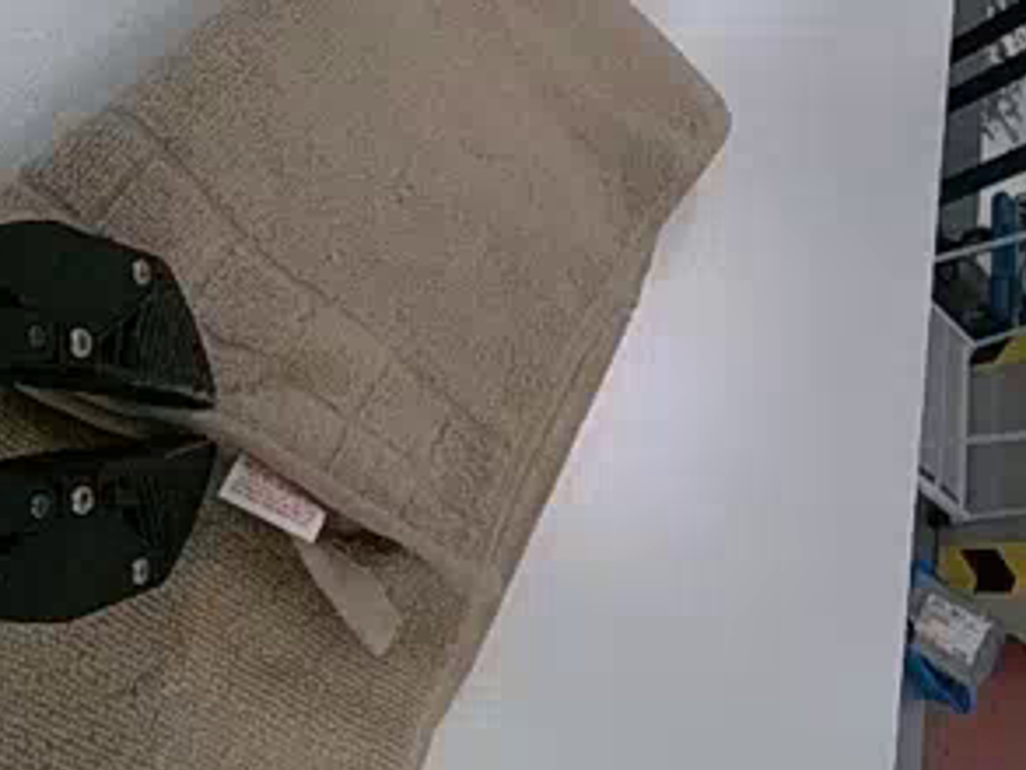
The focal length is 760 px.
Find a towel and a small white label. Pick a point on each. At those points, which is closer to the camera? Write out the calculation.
Towel: pixel (400, 169), depth ≈ 25.9 cm
Small white label: pixel (253, 488), depth ≈ 20.4 cm
Comparison: 20.4 < 25.9
Answer: small white label
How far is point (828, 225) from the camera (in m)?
0.44
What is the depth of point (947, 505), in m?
1.92
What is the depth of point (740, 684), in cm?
32.2
